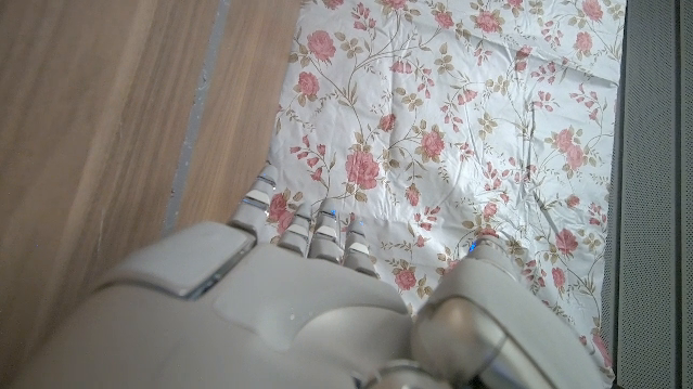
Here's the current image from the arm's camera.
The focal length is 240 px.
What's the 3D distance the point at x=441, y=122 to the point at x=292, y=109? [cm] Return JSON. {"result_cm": 35.0}
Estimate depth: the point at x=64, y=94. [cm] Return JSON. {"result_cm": 12.5}
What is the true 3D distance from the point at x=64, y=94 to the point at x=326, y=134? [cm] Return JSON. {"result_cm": 43.3}
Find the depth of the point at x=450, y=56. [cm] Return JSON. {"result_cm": 59.5}
